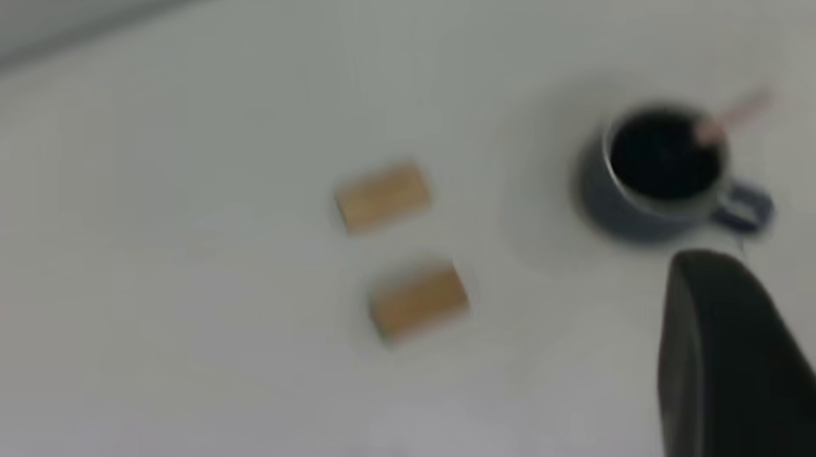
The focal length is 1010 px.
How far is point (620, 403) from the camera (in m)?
0.66
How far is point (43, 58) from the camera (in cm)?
75.2
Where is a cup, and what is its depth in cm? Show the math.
Position in the image: (651, 187)
Edge pixels: (670, 103), (679, 233)
Size in the image = √((679 − 670)² + (233 − 103)²) = 130 px
Real size ≈ 8.6 cm
Depth = focal length × real size ÷ size in the image = 1010 × 8.6 ÷ 130 = 66.8 cm
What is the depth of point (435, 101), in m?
0.74
